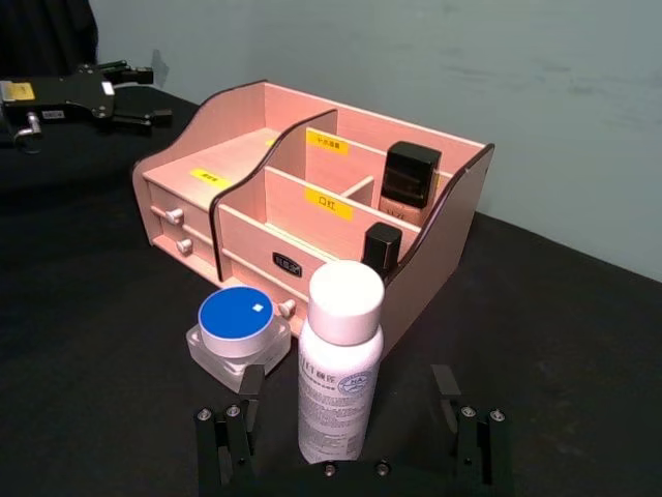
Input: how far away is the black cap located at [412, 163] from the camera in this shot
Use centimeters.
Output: 30.4cm
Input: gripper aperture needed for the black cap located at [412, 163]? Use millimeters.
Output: 36mm
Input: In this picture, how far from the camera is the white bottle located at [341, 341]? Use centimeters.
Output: 18.8cm
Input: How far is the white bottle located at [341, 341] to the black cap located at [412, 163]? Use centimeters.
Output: 16.7cm
